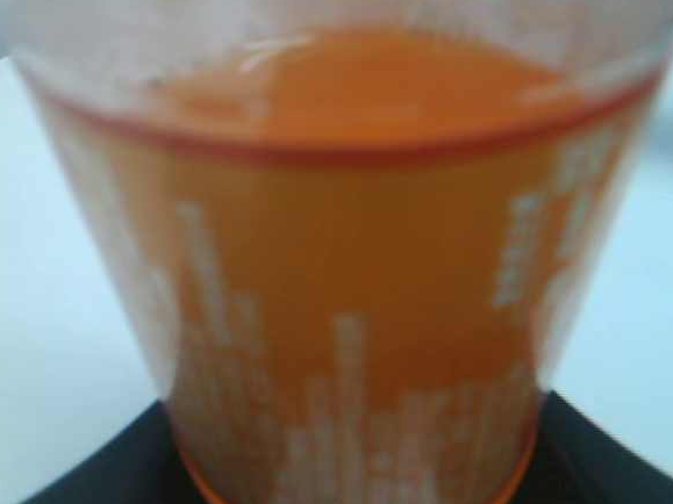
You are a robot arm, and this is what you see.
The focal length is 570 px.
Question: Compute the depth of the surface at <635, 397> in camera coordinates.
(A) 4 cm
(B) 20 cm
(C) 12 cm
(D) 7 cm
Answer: (B) 20 cm

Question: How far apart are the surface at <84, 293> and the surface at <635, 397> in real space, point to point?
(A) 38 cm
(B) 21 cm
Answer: (B) 21 cm

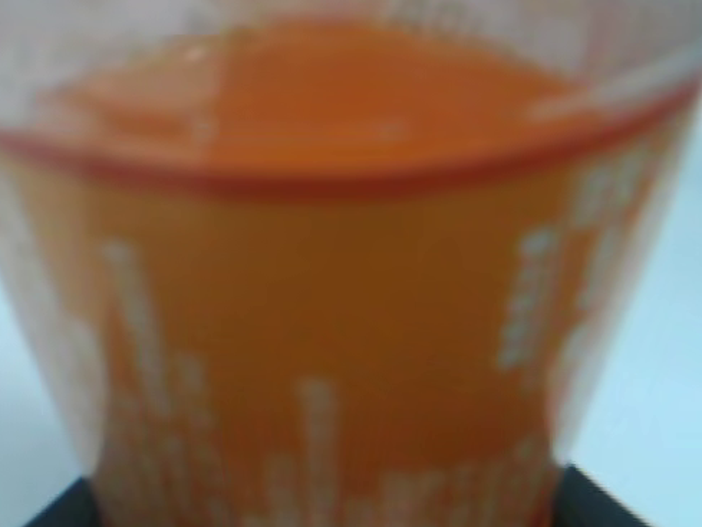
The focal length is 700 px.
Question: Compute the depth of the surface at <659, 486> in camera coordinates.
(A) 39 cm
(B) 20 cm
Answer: (B) 20 cm

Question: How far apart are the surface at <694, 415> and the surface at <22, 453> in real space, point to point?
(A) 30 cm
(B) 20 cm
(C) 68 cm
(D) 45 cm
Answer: (B) 20 cm

